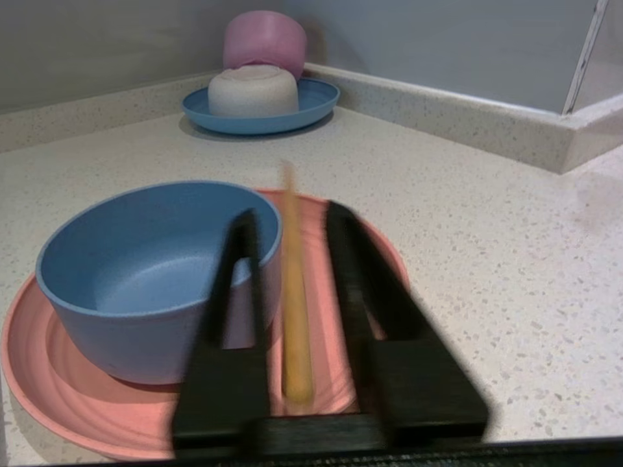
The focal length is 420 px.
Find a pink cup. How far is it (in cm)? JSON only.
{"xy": [265, 41], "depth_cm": 51.1}
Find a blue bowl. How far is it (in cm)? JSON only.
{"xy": [126, 266], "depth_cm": 24.3}
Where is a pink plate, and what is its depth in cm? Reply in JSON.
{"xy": [109, 414], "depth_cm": 17.7}
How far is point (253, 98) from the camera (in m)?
0.46
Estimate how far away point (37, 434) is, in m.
0.17
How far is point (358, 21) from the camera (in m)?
0.51
